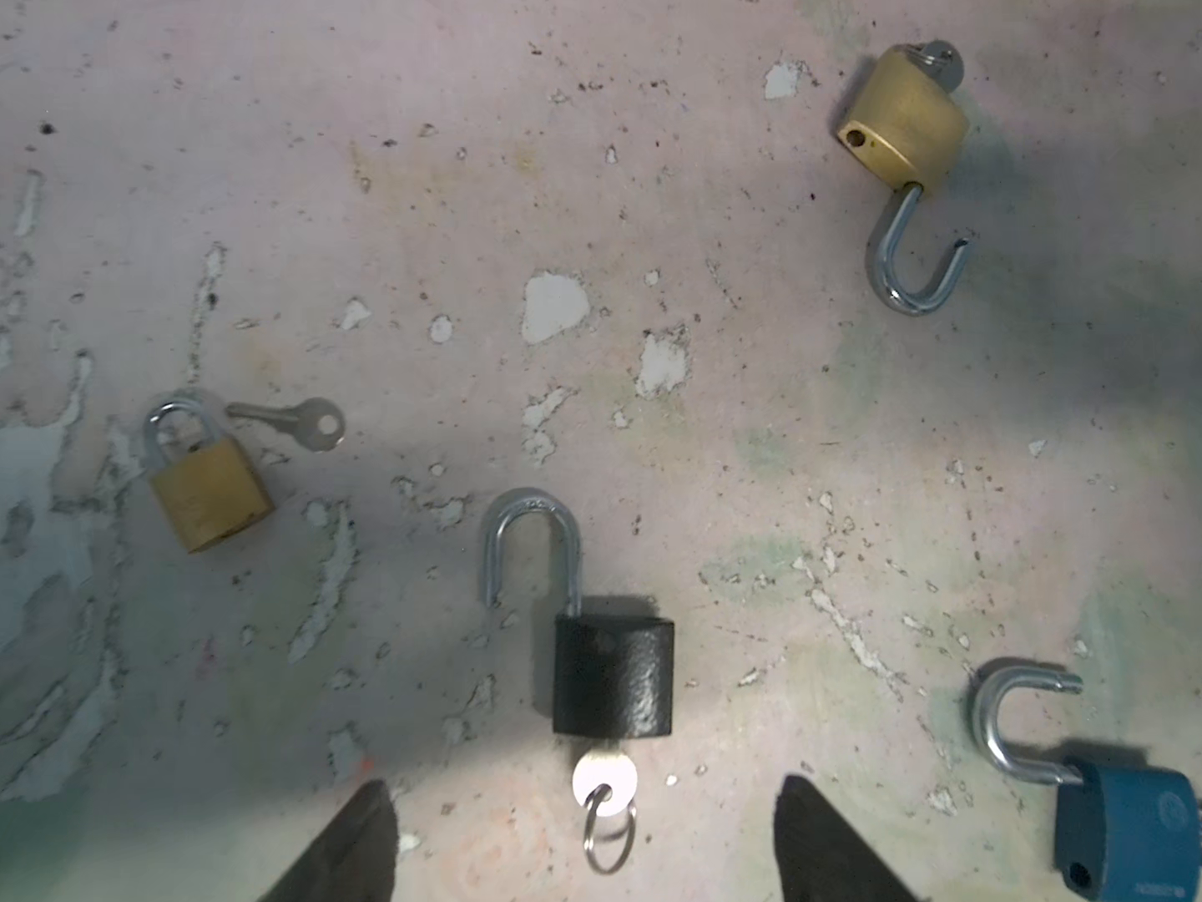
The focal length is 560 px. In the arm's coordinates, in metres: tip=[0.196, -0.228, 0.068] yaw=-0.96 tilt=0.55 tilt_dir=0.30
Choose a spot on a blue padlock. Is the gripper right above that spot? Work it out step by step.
Blue padlock: at (1126, 834)
Where the gripper would land: (531, 692)
Gap right in the picture ≈ 0.175 m
Gap up in the picture ≈ -0.043 m
Picture right, in the arm's axes = (cos(yaw), sin(yaw)) = (cos(-0.96), sin(-0.96)) = (0.574, -0.819)
Picture up, in the arm's axes = (-sin(yaw), cos(yaw)) = (0.819, 0.574)
Move = gap right · picture right + gap up · picture up = 0.175 · (0.574, -0.819) + (-0.043) · (0.819, 0.574) = (0.065, -0.168) m
Target = tip + move = (0.196, -0.228) + (0.065, -0.168) = (0.261, -0.396) m
Length of the move = √(0.065² + (-0.168)²) = 0.180 m
Lined up (within 0.02 m)? 0.180 ≥ 0.02, so no
